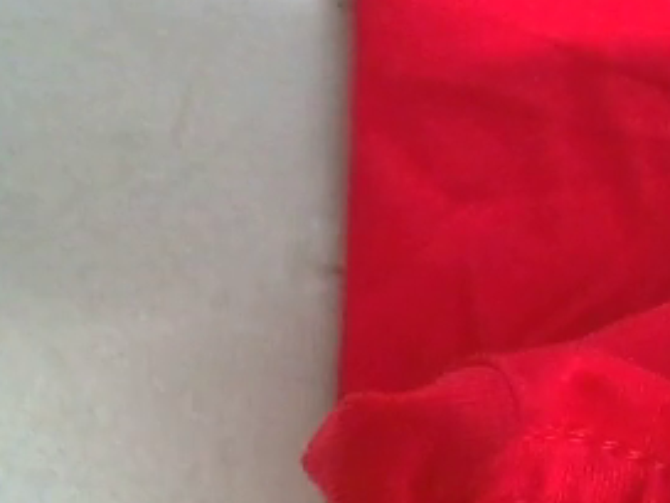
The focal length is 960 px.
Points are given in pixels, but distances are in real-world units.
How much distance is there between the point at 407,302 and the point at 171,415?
0.045 meters

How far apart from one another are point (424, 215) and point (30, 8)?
7.3 centimetres

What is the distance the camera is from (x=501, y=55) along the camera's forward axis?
0.576 ft

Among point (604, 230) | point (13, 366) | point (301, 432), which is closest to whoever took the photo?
point (13, 366)

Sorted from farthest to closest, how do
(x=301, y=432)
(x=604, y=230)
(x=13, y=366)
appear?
1. (x=604, y=230)
2. (x=301, y=432)
3. (x=13, y=366)

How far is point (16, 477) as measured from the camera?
0.472 ft

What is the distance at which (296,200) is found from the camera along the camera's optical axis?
0.162 meters

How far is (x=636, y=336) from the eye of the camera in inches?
5.72

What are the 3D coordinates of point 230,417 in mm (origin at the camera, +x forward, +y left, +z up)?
(158, 17, -27)

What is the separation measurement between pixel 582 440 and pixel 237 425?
0.248 feet

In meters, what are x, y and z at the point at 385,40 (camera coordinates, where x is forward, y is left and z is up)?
(0.166, -0.009, 0.037)

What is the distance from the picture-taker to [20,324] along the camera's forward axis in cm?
14.3

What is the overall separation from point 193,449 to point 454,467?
78 mm

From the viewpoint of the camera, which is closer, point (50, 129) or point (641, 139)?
point (50, 129)

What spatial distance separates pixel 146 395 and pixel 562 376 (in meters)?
0.077

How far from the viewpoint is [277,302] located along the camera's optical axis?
16.1cm

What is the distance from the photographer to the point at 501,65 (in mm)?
176

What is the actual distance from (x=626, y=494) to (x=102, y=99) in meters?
0.095

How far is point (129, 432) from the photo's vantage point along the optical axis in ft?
0.496

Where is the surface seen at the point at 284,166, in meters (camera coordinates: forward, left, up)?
(0.161, 0.008, 0.014)

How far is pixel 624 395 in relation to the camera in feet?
0.318

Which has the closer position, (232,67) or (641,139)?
(232,67)
